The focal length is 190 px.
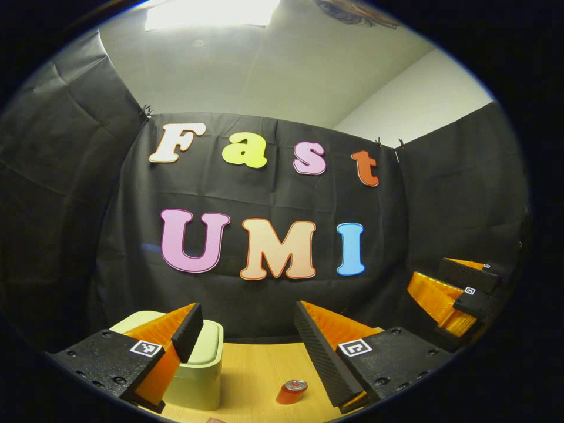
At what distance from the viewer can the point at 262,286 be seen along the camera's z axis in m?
0.66

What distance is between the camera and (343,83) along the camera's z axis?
4.440 feet

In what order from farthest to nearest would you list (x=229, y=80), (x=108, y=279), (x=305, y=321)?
(x=229, y=80) > (x=108, y=279) > (x=305, y=321)

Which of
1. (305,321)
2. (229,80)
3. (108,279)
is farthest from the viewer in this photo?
(229,80)

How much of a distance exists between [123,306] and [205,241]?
0.58 m

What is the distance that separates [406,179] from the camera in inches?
33.67

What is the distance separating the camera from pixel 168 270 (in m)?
0.60

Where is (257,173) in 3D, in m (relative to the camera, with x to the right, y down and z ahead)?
(-0.097, -0.176, 0.740)

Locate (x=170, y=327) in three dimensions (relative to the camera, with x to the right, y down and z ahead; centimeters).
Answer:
(-6.0, 7.7, 7.3)

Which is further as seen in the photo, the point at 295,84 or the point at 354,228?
the point at 295,84

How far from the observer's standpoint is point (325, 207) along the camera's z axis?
77.7 cm

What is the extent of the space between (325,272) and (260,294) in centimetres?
28.4

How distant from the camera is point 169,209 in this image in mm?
646

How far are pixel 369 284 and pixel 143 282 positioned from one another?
1020 millimetres

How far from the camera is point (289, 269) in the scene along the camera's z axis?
27.51 inches

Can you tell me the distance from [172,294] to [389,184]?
118.4cm

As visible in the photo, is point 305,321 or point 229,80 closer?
point 305,321

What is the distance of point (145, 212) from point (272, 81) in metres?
1.68

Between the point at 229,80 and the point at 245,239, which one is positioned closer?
the point at 245,239

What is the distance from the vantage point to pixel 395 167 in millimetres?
898

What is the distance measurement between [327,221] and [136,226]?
80.7 cm

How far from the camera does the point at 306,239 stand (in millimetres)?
728

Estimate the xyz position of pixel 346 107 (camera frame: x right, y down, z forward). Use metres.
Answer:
(0.778, -1.293, 1.677)
